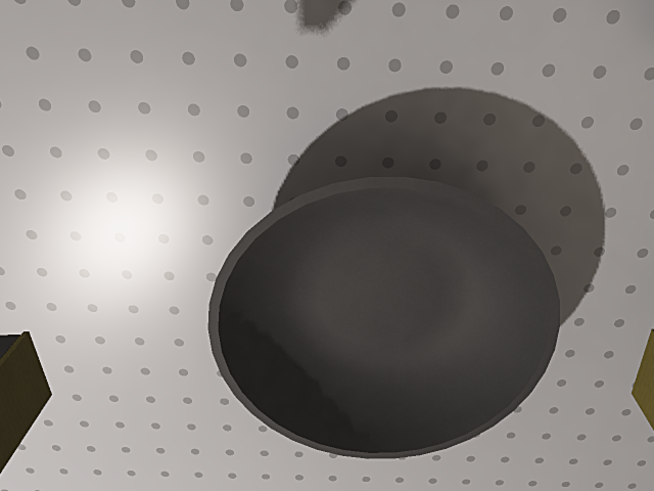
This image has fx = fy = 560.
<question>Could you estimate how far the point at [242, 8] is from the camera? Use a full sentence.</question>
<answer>In this image, the depth of the point at [242, 8] is roughly 5.9 in.</answer>
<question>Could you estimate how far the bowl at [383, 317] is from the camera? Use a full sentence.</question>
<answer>In this image, the depth of the bowl at [383, 317] is roughly 7.6 in.</answer>
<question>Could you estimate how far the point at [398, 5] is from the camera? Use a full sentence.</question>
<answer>In this image, the depth of the point at [398, 5] is roughly 5.8 in.</answer>
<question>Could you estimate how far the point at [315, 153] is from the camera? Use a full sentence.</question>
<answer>In this image, the depth of the point at [315, 153] is roughly 6.6 in.</answer>
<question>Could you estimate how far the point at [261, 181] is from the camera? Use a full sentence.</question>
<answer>In this image, the depth of the point at [261, 181] is roughly 6.8 in.</answer>
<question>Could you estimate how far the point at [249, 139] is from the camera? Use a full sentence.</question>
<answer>In this image, the depth of the point at [249, 139] is roughly 6.6 in.</answer>
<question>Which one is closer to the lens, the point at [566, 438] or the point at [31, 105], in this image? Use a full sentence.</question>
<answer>In this photo, of the point at [566, 438] and the point at [31, 105], the one closer to the camera is the point at [31, 105].</answer>
